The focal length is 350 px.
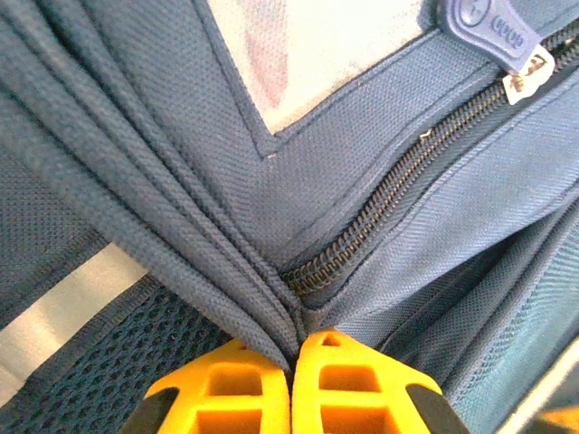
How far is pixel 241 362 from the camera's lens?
7.3 centimetres

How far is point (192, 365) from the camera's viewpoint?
0.072 metres

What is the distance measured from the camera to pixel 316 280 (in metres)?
0.090

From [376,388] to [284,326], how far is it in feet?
0.078

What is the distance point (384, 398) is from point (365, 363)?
1.2 centimetres

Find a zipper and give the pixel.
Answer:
(398, 193)

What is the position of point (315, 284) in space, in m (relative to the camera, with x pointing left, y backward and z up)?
(-0.008, -0.090, -0.018)

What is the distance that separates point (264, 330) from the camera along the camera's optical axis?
7.7 centimetres

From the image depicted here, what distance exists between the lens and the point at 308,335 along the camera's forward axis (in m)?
0.086

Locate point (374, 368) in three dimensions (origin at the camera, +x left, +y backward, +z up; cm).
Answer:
(-1.7, -6.9, -3.0)

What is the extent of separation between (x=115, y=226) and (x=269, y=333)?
0.127ft

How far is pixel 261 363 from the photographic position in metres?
0.072

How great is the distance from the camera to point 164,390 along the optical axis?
0.063 m

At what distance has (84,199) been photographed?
61 mm
